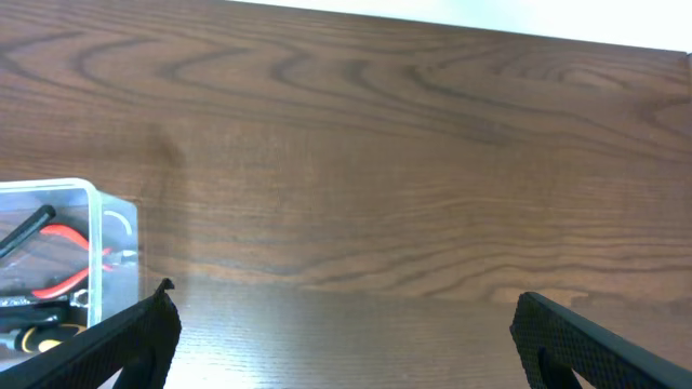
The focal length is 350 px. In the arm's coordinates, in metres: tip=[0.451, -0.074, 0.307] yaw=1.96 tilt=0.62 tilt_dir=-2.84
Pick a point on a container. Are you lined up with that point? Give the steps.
Container: at (49, 258)
Where the gripper would land, going straight down: (325, 274)
Offset right in the image ≈ -0.311 m
Offset up in the image ≈ 0.014 m
Image right, in the arm's axes = (cos(yaw), sin(yaw)) = (cos(1.96), sin(1.96)) = (-0.379, 0.925)
Image up, in the arm's axes = (-sin(yaw), cos(yaw)) = (-0.925, -0.379)
Move = offset right × image right + offset up × image up = -0.311 × (-0.379, 0.925) + 0.014 × (-0.925, -0.379) = (0.105, -0.293) m
New position = tip + move = (0.451, -0.074) + (0.105, -0.293) = (0.556, -0.367) m
Length of the move = √(0.105² + (-0.293)²) = 0.311 m
Lined up (within 0.02 m)? 0.311 ≥ 0.02, so no
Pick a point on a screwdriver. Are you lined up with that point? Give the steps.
Screwdriver: at (35, 339)
Where the gripper would land, going straight down: (325, 274)
Offset right in the image ≈ -0.291 m
Offset up in the image ≈ -0.066 m
Image right, in the arm's axes = (cos(yaw), sin(yaw)) = (cos(1.96), sin(1.96)) = (-0.379, 0.925)
Image up, in the arm's axes = (-sin(yaw), cos(yaw)) = (-0.925, -0.379)
Move = offset right × image right + offset up × image up = -0.291 × (-0.379, 0.925) + (-0.066) × (-0.925, -0.379) = (0.171, -0.244) m
New position = tip + move = (0.451, -0.074) + (0.171, -0.244) = (0.622, -0.318) m
Length of the move = √(0.171² + (-0.244)²) = 0.298 m
Lined up (within 0.02 m)? 0.298 ≥ 0.02, so no
